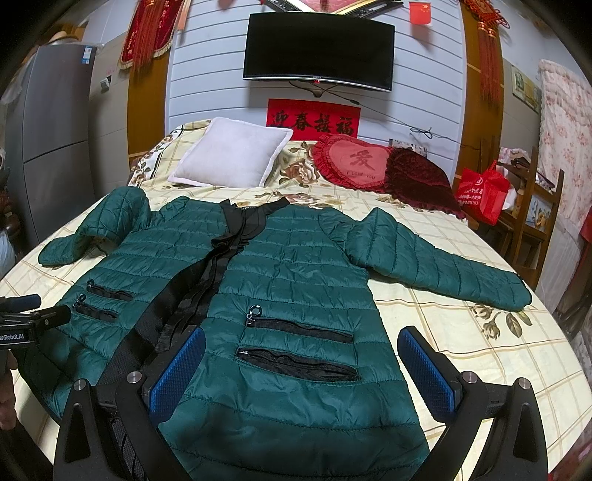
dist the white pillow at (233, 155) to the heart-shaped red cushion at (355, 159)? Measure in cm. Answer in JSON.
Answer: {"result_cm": 57.3}
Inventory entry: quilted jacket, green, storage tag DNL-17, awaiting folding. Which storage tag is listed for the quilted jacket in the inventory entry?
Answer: DNL-17
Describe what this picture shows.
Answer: A green quilted jacket is spread out on a bed with cushions at its head, in a room with red decorations, while black gripper jaws with blue pads reach in from the bottom edge.
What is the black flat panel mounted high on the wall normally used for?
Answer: Watching shows and videos
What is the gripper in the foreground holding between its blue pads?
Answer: Nothing, its jaws are open
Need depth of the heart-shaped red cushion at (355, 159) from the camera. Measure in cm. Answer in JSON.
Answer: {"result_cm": 99.9}
